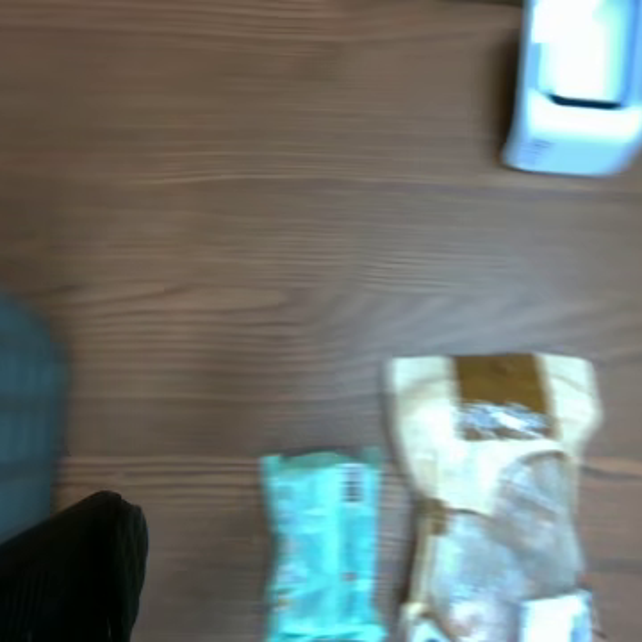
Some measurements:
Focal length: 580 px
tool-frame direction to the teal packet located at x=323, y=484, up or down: down
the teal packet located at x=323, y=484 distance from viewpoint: 0.394 metres
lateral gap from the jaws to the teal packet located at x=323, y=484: left: 0.048 metres
